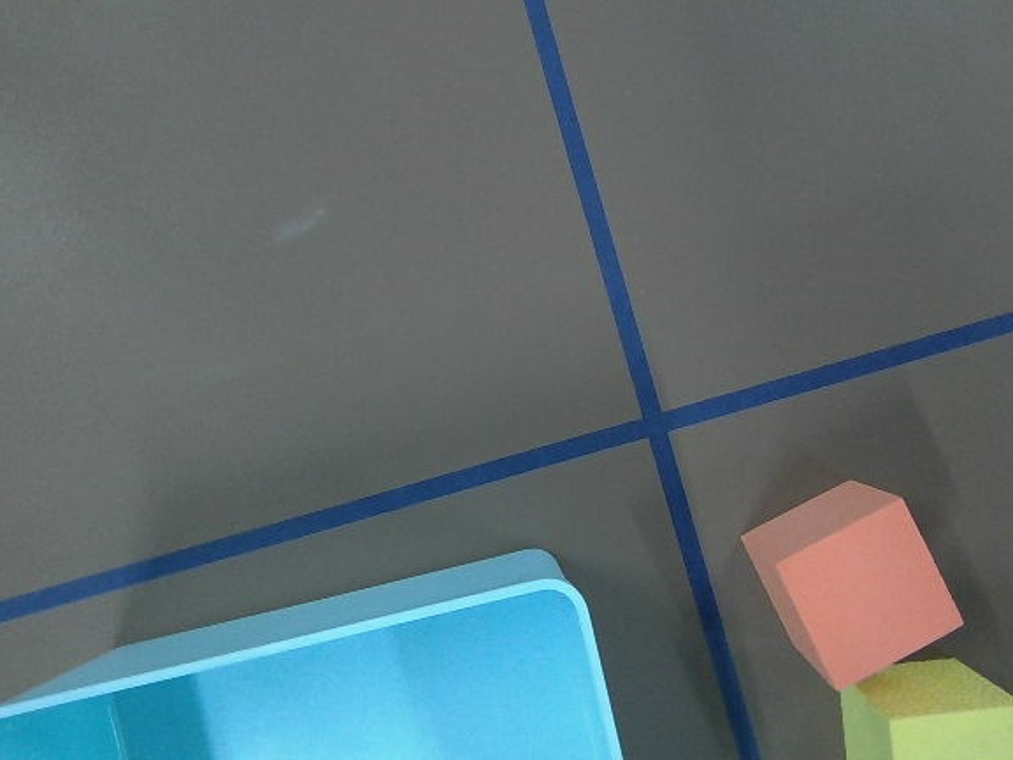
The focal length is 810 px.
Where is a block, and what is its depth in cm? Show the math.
Position in the image: (845, 567)
Edge pixels: (811, 499), (893, 662)
Apparent size = √((893 - 811)² + (662 - 499)²) = 182 px
True size ≈ 8.1 cm
Distance from the camera = focal length · true size / apparent size = 810 · 8.1 / 182 = 36.0 cm
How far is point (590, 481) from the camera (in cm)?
40.5
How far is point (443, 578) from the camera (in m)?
0.372
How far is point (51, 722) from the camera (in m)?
0.352
